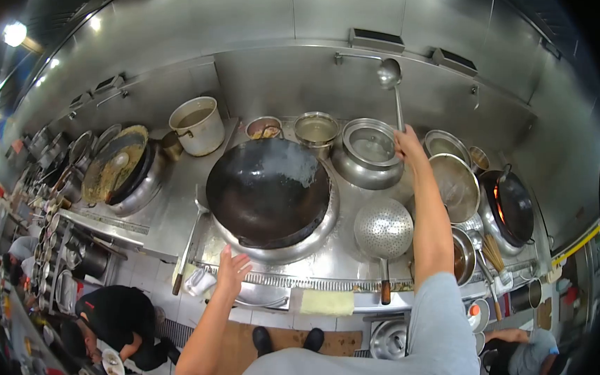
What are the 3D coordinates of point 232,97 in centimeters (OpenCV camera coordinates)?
(-40.9, -56.1, 119.6)

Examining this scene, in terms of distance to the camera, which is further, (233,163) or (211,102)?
(211,102)

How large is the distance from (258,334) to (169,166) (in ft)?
4.21

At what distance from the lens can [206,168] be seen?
1040 millimetres

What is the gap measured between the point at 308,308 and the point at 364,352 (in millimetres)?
999

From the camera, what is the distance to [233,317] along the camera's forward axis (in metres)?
1.34

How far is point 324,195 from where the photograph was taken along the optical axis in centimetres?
81.2

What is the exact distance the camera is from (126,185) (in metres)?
0.85

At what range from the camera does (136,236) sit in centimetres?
84.0

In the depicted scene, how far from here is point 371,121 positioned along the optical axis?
3.412 ft

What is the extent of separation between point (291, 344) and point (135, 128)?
183.4 centimetres

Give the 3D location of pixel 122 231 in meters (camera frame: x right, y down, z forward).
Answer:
(-0.961, 0.234, 0.852)

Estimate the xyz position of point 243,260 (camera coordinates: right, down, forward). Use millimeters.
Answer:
(-170, 219, 604)

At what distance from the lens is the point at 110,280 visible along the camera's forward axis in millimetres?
1423

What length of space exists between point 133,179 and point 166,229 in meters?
0.39

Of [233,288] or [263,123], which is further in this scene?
[263,123]

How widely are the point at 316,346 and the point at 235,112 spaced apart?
166.0 cm

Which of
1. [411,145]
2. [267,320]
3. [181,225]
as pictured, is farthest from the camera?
[267,320]

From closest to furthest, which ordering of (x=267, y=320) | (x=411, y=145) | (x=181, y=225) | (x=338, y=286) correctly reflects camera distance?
(x=411, y=145) < (x=338, y=286) < (x=181, y=225) < (x=267, y=320)

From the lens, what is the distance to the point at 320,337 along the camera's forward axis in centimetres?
123.6

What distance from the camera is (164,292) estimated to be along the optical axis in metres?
1.41

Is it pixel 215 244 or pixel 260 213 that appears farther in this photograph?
pixel 215 244

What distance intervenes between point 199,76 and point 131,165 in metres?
0.66
